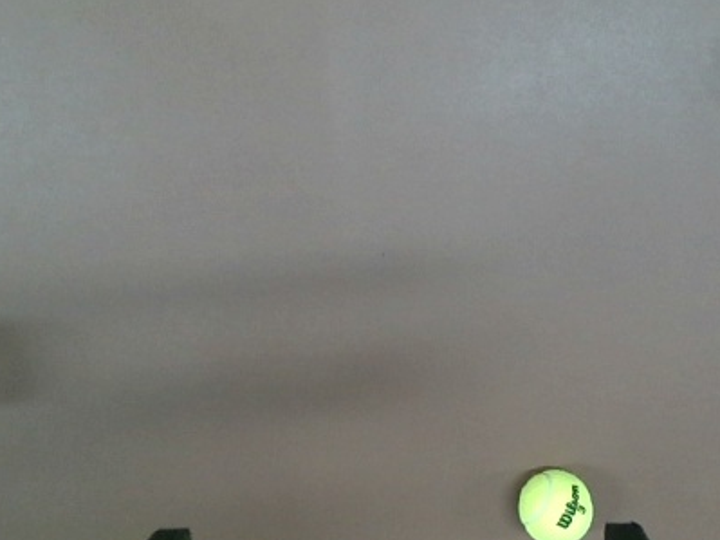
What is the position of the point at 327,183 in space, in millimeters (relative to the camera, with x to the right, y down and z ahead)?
(-27, -77, 635)

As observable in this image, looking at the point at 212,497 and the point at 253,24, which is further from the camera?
the point at 212,497

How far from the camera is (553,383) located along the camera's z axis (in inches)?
25.16

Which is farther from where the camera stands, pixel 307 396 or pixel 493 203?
pixel 307 396

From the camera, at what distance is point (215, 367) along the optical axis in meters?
0.685

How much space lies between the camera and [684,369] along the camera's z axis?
61.8 centimetres

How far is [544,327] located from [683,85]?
245 millimetres

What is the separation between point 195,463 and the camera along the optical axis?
70.7 centimetres

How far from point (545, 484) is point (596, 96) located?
0.352 m

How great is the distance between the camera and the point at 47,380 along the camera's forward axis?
2.337 feet

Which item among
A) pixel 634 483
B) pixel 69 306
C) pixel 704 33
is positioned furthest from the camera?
pixel 69 306

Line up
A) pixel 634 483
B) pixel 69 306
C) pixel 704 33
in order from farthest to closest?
pixel 69 306, pixel 634 483, pixel 704 33

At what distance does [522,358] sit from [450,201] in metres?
0.161

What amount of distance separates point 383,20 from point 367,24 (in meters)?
0.014

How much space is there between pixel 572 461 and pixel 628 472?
5.6 centimetres

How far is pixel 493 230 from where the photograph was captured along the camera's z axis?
0.621 m

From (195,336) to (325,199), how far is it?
0.597 feet

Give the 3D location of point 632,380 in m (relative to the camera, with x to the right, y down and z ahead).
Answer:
(0.256, 0.103, 0.628)

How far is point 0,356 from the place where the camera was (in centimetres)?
71.4

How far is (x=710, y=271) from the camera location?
23.57 inches

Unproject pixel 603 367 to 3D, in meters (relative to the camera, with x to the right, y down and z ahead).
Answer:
(0.228, 0.091, 0.629)

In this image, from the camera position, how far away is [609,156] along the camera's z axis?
0.594 meters

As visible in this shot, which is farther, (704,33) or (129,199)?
(129,199)
